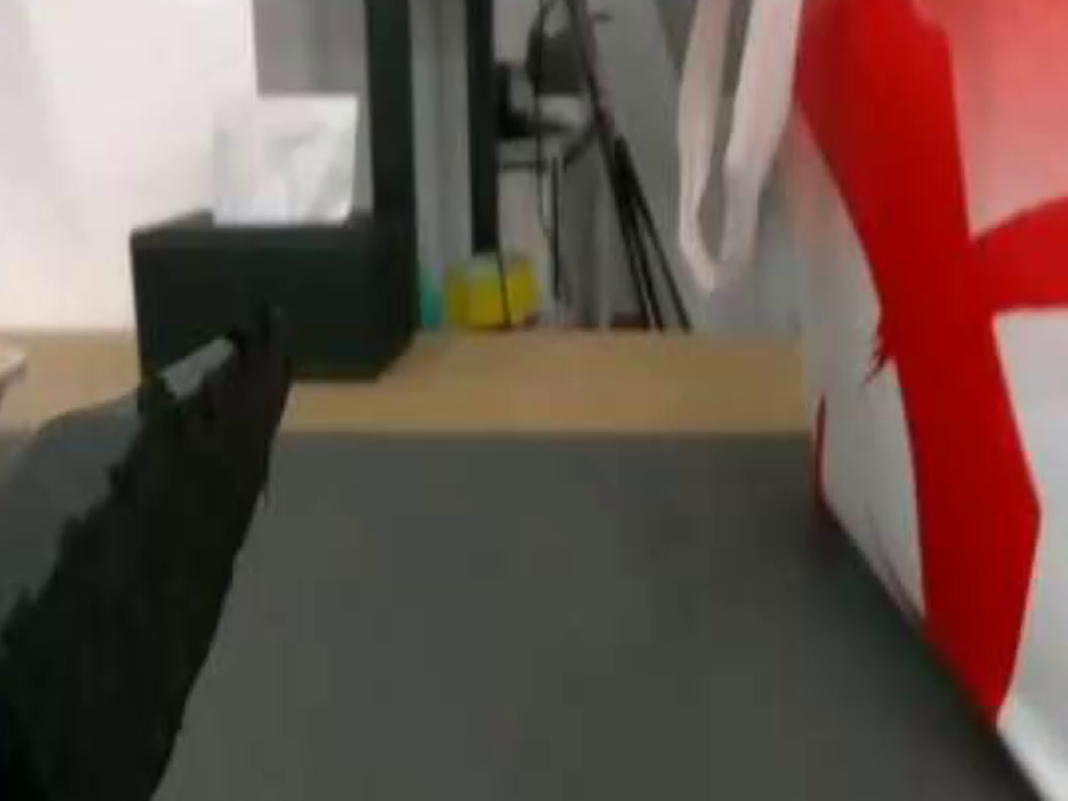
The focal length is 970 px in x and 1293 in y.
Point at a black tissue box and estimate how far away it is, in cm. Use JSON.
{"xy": [207, 277], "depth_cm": 77.6}
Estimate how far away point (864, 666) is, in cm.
40.0
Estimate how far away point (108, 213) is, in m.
0.940
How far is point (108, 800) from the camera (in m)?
0.079
